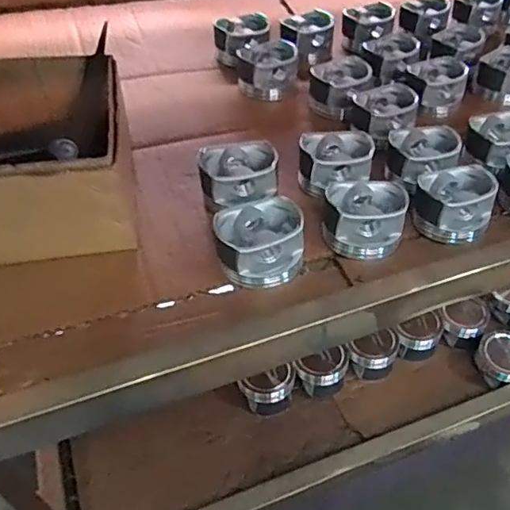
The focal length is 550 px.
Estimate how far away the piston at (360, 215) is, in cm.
51.6
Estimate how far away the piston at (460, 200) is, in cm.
53.9
